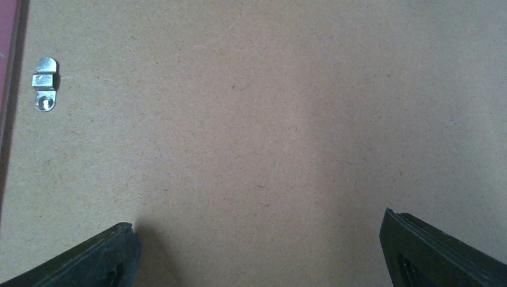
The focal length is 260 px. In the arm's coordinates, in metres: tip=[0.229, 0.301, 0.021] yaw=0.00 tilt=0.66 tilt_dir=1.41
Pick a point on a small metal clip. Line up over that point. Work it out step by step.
Small metal clip: at (45, 79)
Going straight down, the gripper lands at: (256, 232)
Error right in the picture ≈ -0.094 m
Error up in the picture ≈ 0.066 m
Picture right, in the arm's axes = (cos(yaw), sin(yaw)) = (cos(0.00), sin(0.00)) = (1.000, 0.000)
Picture up, in the arm's axes = (-sin(yaw), cos(yaw)) = (0.000, 1.000)
Move = error right × picture right + error up × picture up = -0.094 × (1.000, 0.000) + 0.066 × (0.000, 1.000) = (-0.094, 0.066) m
Target = tip + move = (0.229, 0.301) + (-0.094, 0.066) = (0.135, 0.367) m
Length of the move = √((-0.094)² + 0.066²) = 0.115 m
Lined up before the move (within 0.02 m)? 0.115 ≥ 0.02, so no
